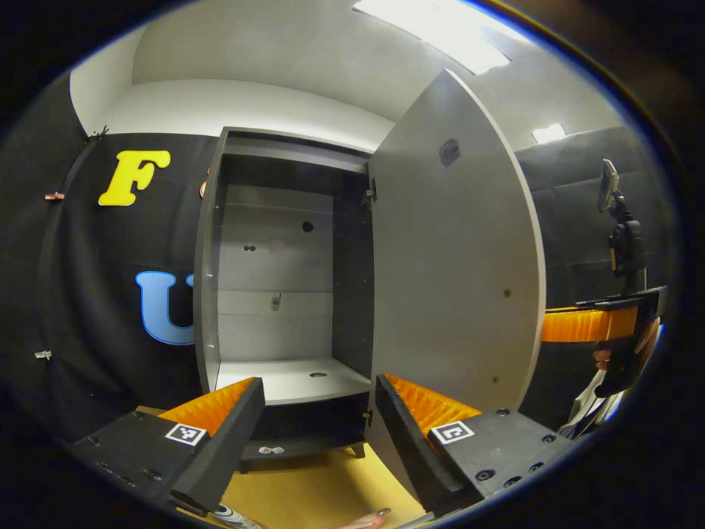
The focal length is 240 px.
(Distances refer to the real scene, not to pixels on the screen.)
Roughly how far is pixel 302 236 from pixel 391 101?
1.605m

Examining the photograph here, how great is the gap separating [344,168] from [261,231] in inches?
13.51

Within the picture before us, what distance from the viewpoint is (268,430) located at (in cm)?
46.4

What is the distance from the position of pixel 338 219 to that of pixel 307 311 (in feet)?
1.129

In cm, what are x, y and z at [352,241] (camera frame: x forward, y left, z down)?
(63.4, -0.2, -7.1)

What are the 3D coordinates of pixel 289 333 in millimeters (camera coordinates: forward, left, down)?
(678, 189, 242)

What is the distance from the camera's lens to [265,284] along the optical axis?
26.17 inches

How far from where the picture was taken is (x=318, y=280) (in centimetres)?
73.9

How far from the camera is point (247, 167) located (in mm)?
505

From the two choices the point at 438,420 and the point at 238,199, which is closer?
the point at 438,420

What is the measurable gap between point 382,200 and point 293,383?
50.7 cm

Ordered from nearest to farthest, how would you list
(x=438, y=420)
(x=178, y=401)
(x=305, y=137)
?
(x=438, y=420) < (x=305, y=137) < (x=178, y=401)

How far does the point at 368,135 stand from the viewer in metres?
1.426

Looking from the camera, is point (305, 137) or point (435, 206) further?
point (305, 137)

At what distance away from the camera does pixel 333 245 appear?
768 mm

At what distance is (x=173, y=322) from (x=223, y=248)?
384mm

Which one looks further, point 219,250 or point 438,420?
point 219,250

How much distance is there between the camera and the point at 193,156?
769mm

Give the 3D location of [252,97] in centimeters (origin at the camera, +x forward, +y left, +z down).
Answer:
(101.6, 56.8, -120.6)

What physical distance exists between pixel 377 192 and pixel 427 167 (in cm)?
16.0

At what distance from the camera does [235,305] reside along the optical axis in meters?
0.617

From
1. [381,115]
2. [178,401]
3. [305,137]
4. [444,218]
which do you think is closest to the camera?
[444,218]

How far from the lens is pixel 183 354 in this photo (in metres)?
0.631
